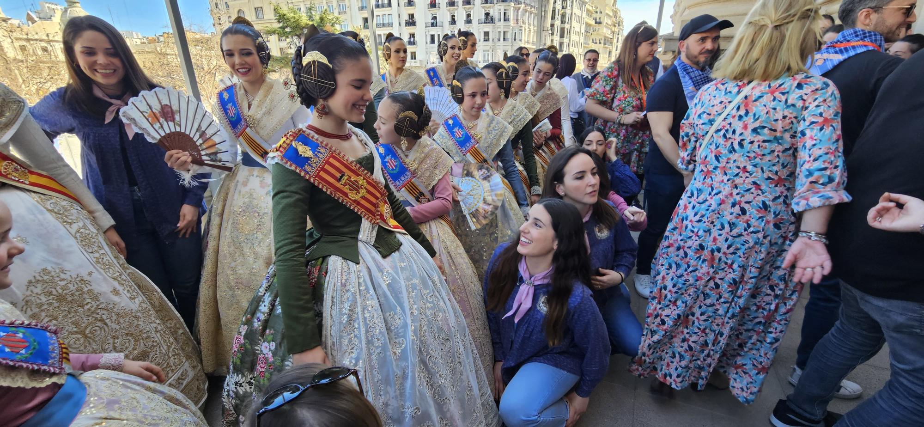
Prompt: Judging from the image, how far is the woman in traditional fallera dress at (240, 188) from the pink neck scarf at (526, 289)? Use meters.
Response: 1.17 m

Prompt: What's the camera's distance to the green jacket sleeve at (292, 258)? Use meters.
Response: 1.21 m

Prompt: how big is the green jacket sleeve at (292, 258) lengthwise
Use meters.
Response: 0.48 m

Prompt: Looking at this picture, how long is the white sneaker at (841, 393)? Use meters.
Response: 0.31 m

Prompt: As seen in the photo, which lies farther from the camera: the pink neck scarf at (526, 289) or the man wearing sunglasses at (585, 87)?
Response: the man wearing sunglasses

